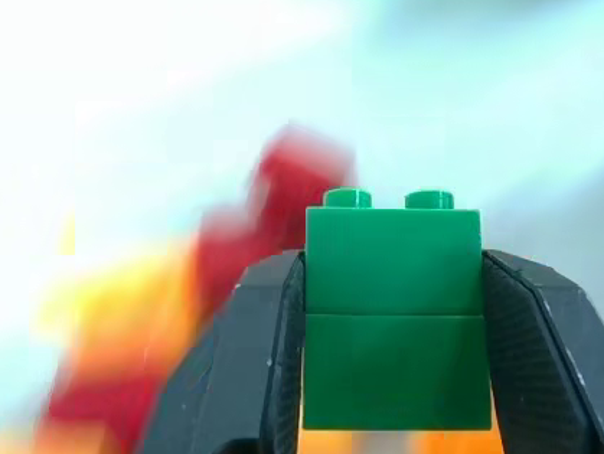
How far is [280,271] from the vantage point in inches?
3.34

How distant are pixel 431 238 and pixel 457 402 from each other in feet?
0.088

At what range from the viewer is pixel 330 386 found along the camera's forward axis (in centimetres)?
9.2

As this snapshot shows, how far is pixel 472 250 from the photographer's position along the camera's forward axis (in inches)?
3.65

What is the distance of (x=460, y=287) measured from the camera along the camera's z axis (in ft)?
0.299

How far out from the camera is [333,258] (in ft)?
0.311

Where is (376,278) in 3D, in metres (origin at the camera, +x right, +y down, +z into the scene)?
(0.012, 0.009, 0.093)

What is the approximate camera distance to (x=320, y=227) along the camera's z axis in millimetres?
96

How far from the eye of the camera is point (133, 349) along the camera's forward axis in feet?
0.519

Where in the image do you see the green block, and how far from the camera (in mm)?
(395, 314), 91 mm

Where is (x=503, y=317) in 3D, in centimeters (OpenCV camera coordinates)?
(3.0, 1.3, 8.1)

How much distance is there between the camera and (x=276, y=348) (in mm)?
67
